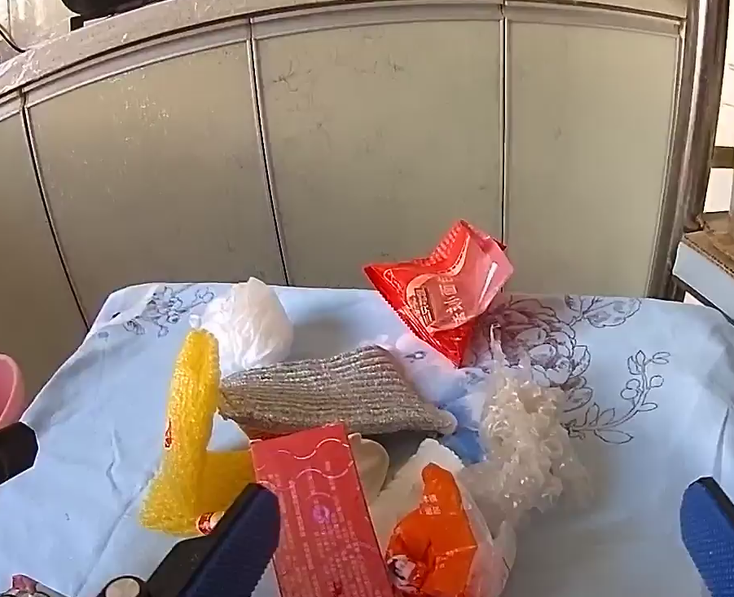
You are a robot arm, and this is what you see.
**Which of pixel [380, 94] and pixel [705, 57] is at the greater distance from the camera?**
Pixel [380, 94].

**closer one? pixel [432, 262] / pixel [381, 10]**
Pixel [432, 262].

**Depth comparison between pixel [424, 515] and pixel [538, 107]: which is farther?**
Pixel [538, 107].

**Estimate the distance from the camera to pixel [208, 142]. Spell it out.**
Seven hundred twenty-six millimetres.

**Calculate the distance from pixel [705, 57] to pixel [208, 142]. Spell it out.**
Six hundred sixty millimetres.

